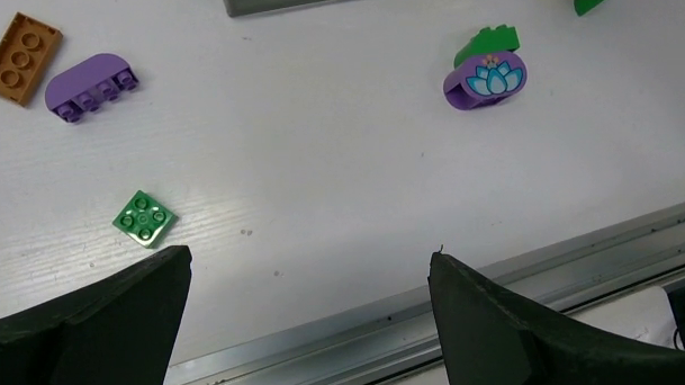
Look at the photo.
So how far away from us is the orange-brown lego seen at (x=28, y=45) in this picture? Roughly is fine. 33 centimeters
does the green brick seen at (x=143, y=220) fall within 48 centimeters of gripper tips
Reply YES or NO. YES
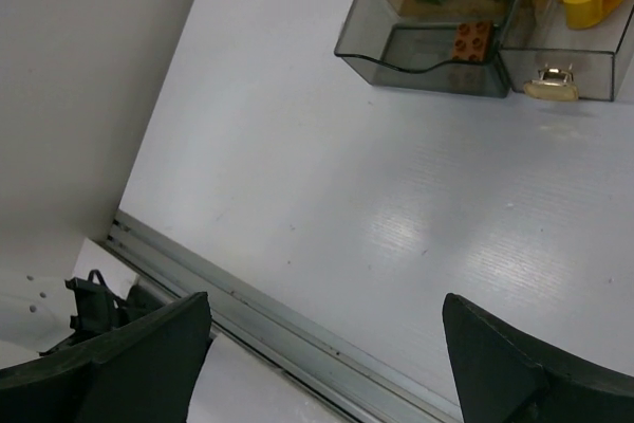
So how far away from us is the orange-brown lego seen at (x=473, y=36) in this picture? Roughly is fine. 38 centimeters
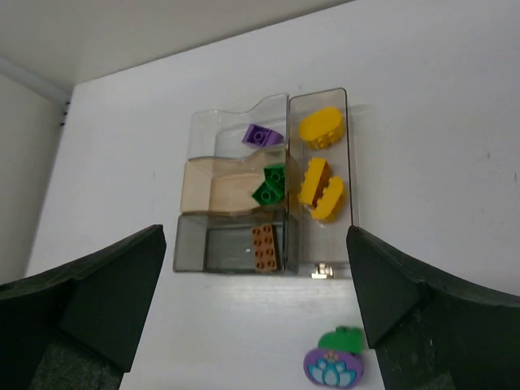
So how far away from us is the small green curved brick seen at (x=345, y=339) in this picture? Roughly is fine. 35 centimeters
